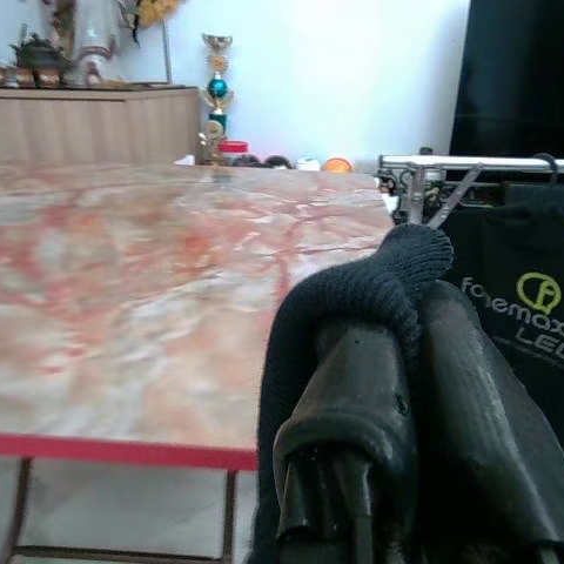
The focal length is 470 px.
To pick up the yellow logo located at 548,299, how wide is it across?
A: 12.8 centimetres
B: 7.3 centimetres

B

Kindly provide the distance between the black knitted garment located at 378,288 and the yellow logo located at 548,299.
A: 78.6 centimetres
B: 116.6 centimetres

A

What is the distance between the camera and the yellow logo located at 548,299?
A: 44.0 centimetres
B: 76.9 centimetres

B

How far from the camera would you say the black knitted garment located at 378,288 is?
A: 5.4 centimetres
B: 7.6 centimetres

B

